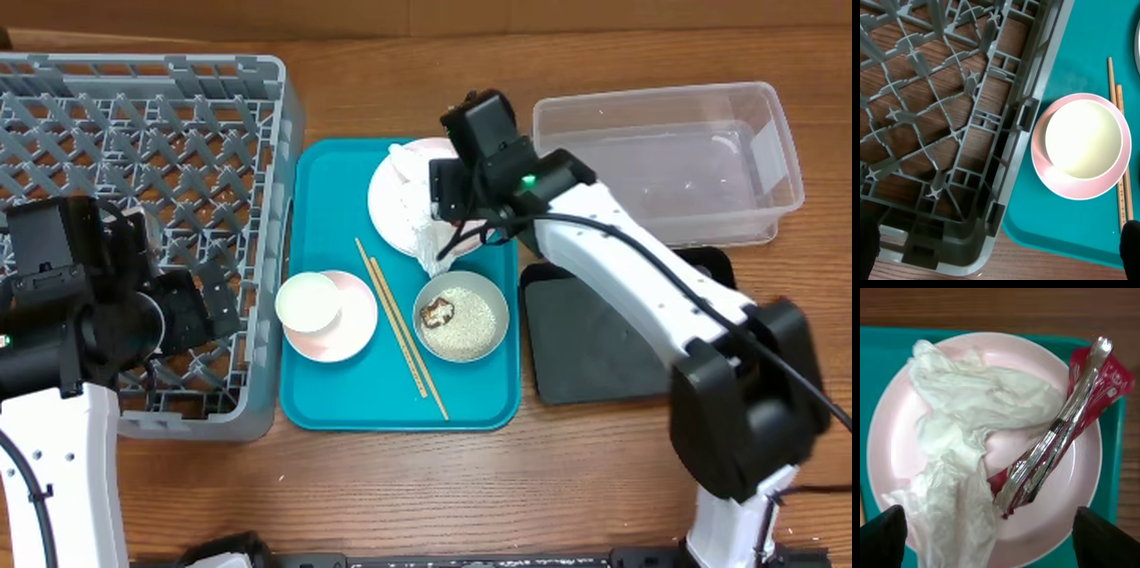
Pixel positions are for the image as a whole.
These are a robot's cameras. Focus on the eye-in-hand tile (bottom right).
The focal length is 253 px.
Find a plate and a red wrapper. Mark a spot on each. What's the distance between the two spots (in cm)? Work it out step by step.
Plate: at (897, 444), depth ≈ 22.3 cm
Red wrapper: at (1083, 405), depth ≈ 16.2 cm
Offset in the image plane ≈ 14.5 cm
Depth offset = 22.3 - 16.2 = 6.1 cm
Total distance = sqrt(offset in the image plane^2 + depth offset^2) = sqrt(14.5^2 + 6.1^2) = 15.7 cm
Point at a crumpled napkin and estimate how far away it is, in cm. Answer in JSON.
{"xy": [967, 421], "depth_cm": 19.6}
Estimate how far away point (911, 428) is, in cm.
22.4
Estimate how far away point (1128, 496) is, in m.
0.19
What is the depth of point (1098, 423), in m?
0.19
